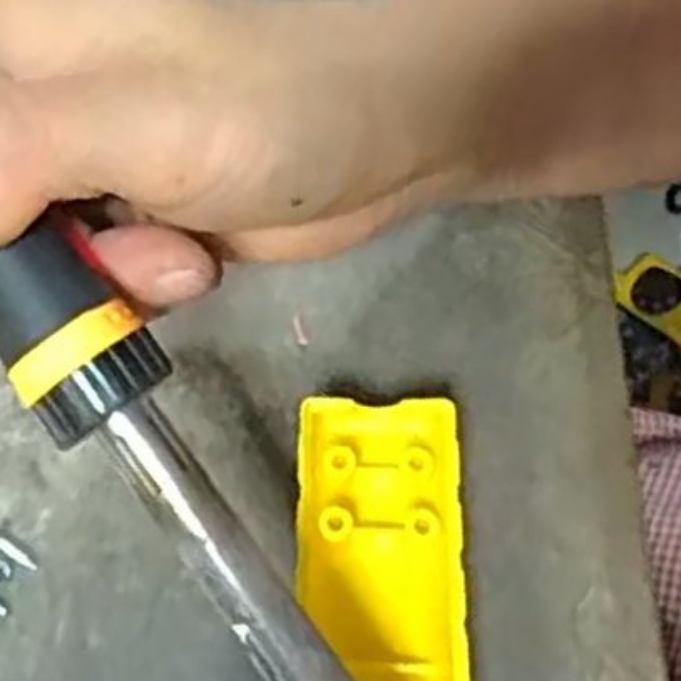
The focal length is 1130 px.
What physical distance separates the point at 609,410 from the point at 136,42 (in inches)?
5.63

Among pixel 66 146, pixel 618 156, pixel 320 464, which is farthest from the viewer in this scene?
pixel 618 156

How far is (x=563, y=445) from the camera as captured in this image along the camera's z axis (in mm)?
268

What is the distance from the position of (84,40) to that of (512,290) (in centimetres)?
13.0

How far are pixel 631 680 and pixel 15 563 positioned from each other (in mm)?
135

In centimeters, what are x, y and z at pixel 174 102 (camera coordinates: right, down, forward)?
(-2.8, -4.0, 18.4)

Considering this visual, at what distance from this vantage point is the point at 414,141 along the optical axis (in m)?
0.217

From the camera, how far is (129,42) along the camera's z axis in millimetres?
193

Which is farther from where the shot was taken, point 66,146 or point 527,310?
point 527,310

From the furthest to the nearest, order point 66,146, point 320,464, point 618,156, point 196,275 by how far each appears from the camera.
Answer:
point 618,156, point 320,464, point 196,275, point 66,146

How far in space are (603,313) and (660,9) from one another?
75 mm

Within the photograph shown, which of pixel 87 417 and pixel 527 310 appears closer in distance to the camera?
pixel 87 417

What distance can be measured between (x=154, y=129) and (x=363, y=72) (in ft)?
0.147

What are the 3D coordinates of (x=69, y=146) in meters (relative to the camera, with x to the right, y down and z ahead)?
(-0.044, -0.031, 0.177)

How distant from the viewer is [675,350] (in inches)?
42.83

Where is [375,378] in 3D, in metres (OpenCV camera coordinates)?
(0.008, 0.009, 0.273)

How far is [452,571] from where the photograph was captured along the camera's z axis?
0.229 m

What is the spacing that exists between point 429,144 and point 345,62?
0.025m

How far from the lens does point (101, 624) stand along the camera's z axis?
0.248 meters

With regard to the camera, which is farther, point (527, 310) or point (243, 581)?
point (527, 310)

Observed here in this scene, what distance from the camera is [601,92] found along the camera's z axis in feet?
0.802

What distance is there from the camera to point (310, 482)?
23.6 centimetres

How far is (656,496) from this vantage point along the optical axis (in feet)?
1.567
